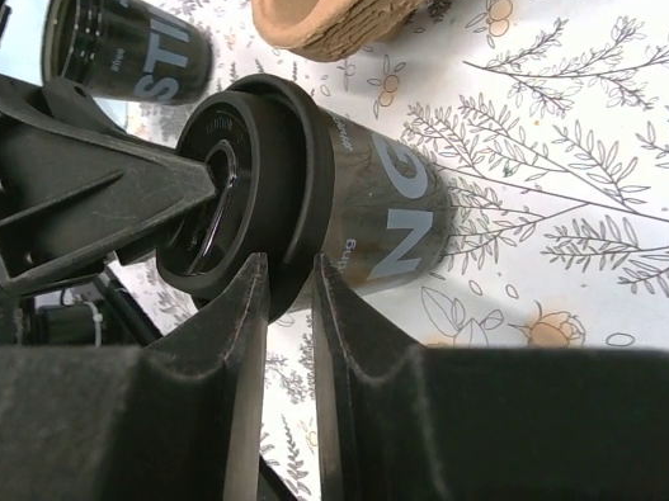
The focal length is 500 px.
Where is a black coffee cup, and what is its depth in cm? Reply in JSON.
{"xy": [108, 41], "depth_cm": 32.4}
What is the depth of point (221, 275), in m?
0.148
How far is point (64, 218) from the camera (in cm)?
18.3
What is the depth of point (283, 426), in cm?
29.1
